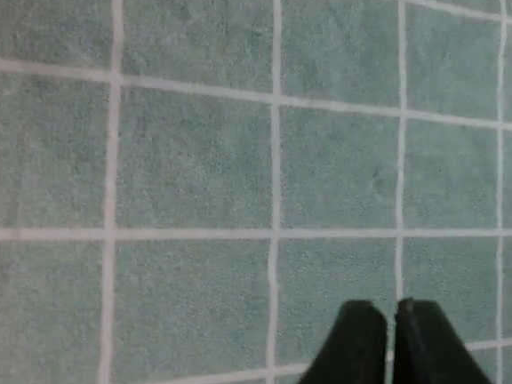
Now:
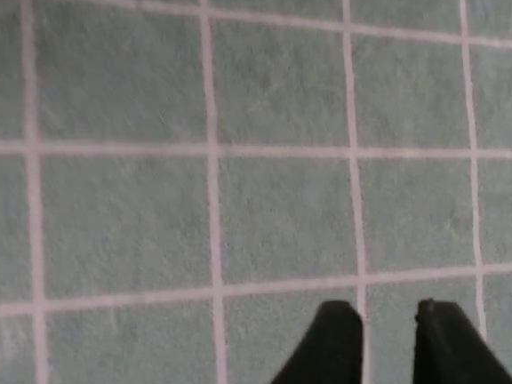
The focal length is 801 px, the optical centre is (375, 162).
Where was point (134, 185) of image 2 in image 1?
[23, 108]
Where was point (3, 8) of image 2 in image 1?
out of view
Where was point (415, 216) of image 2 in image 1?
[335, 174]
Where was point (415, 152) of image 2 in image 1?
[340, 106]
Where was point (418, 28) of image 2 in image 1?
out of view
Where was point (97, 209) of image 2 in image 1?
out of view
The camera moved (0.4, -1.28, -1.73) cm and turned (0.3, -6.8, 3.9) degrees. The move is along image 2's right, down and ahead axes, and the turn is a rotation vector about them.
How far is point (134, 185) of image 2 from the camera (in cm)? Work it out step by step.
Match in image 1: (23, 108)
Lens distortion: small
With the camera's turn undone = (23, 108) rotated by (-0.3, 6.8, -3.9) degrees = (129, 134)
Disparity in y = 134 - 185 = -51 px
Pixels from centre = 134 - 162 = -28 px
Depth = (focal length * move down - pixels from centre * move ahead) / disparity = (801 * (-1.28) - (-28) * (-1.73)) / (-51) = (-1025.28 - 48.44) / (-51) = -1073.72 / (-51) = 21.1 cm
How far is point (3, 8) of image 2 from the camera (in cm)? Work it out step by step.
Match in image 1: out of view, so can't triangulate
Depth by eye ≈ 20.2 cm
